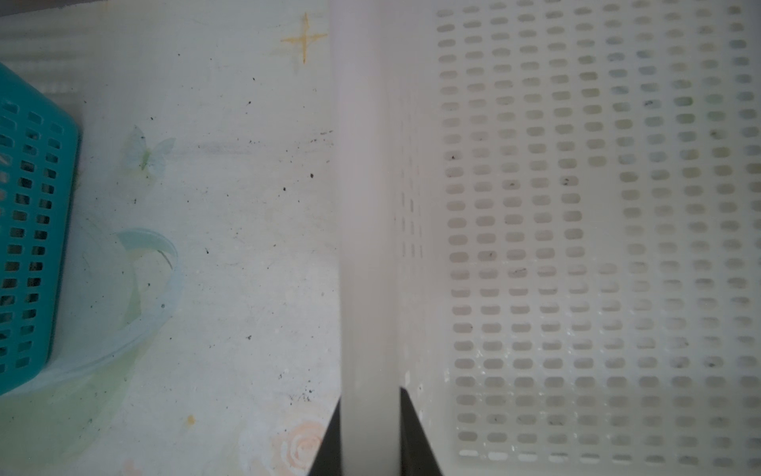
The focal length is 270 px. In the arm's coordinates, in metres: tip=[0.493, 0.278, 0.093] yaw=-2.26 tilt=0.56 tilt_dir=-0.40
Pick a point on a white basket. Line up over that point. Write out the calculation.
White basket: pixel (548, 157)
Going straight down, the gripper lands at: (370, 404)
Offset right in the image ≈ 0.095 m
Offset up in the image ≈ 0.108 m
Image right, in the arm's axes = (cos(yaw), sin(yaw)) = (cos(-2.26), sin(-2.26)) = (-0.636, -0.772)
Image up, in the arm's axes = (-sin(yaw), cos(yaw)) = (0.772, -0.636)
Move = offset right × image right + offset up × image up = 0.095 × (-0.636, -0.772) + 0.108 × (0.772, -0.636) = (0.023, -0.142) m
Goal = tip + move = (0.493, 0.278) + (0.023, -0.142) = (0.516, 0.136) m
Distance to move = √(0.023² + (-0.142)²) = 0.144 m
Lined up before the move (within 0.02 m)? 0.144 ≥ 0.02, so no
